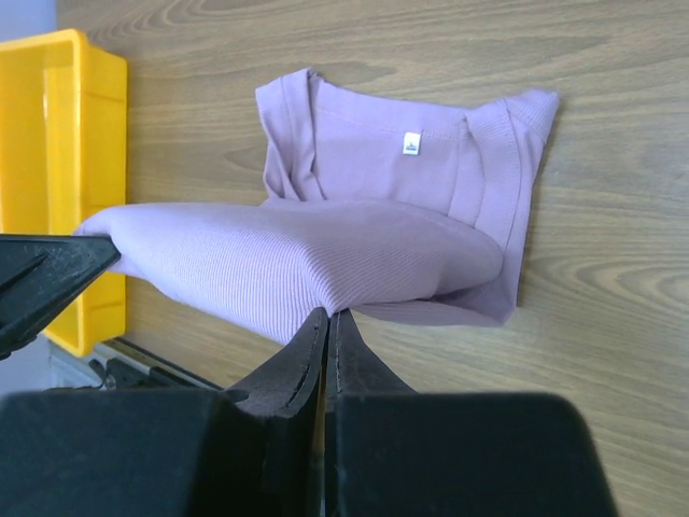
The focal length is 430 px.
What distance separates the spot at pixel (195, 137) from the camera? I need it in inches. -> 17.4in, roughly.
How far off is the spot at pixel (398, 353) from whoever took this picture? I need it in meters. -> It's about 0.336m away.
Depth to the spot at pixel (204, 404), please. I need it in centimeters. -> Around 3.3cm.
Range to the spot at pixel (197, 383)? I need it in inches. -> It's roughly 19.0in from the lens.
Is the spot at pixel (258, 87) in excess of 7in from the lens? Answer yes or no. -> yes
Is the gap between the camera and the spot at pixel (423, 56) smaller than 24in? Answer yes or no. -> yes
